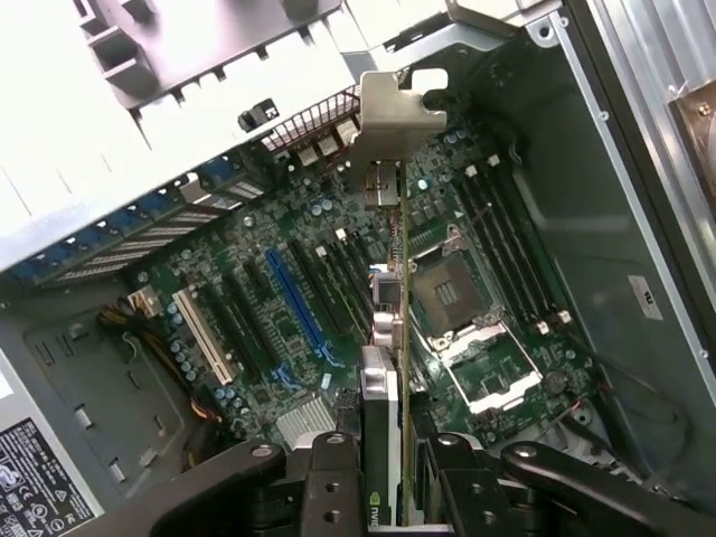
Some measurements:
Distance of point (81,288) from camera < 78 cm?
yes
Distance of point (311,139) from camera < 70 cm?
yes
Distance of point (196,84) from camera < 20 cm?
no
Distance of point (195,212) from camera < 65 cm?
yes
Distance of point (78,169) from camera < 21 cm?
no
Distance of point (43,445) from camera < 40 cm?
yes
